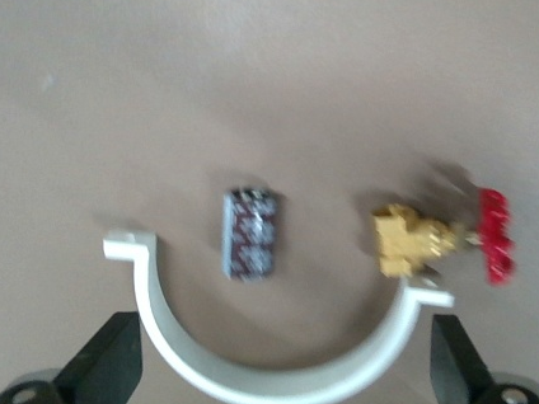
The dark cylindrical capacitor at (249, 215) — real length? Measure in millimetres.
50 mm
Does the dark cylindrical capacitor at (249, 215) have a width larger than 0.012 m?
yes
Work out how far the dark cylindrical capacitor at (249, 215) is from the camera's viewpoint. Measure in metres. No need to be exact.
0.26 m
